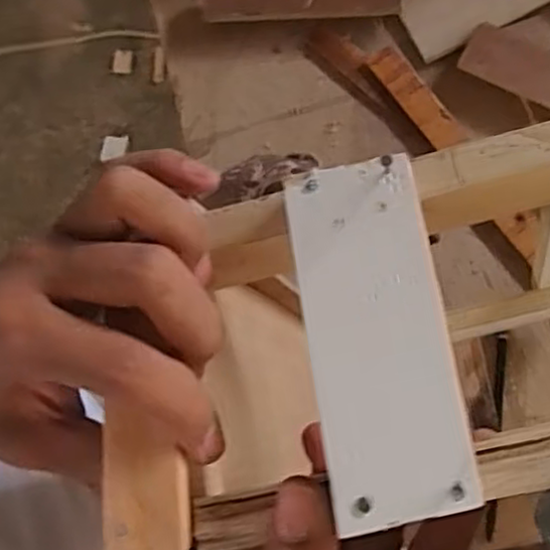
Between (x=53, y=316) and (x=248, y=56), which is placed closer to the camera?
(x=53, y=316)

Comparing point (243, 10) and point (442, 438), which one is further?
point (243, 10)

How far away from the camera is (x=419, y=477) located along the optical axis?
21.4 cm

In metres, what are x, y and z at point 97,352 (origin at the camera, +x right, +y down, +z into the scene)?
(-0.055, 0.023, 0.236)

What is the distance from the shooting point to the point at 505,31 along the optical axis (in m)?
0.62

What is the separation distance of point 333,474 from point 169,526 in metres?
0.06

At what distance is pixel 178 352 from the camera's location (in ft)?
0.81

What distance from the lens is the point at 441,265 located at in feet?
2.01

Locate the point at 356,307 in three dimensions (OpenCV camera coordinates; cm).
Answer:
(2.8, 1.1, 22.9)

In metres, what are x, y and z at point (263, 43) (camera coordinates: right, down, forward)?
(-0.012, -0.236, 0.682)

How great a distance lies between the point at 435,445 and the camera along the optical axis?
0.21 meters

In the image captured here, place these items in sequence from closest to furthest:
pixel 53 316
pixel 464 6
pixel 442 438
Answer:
pixel 442 438 → pixel 53 316 → pixel 464 6

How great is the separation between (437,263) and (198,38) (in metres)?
0.34

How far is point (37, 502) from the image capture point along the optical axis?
389 millimetres

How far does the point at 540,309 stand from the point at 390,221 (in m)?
0.34

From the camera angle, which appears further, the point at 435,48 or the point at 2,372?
the point at 435,48

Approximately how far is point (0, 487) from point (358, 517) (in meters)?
0.24

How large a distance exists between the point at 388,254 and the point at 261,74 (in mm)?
505

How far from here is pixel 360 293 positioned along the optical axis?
0.23 m

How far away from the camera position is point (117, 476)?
9.82 inches

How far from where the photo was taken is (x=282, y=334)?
41.9 centimetres

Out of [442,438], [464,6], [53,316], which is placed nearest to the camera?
[442,438]

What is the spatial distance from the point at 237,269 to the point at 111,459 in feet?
0.27
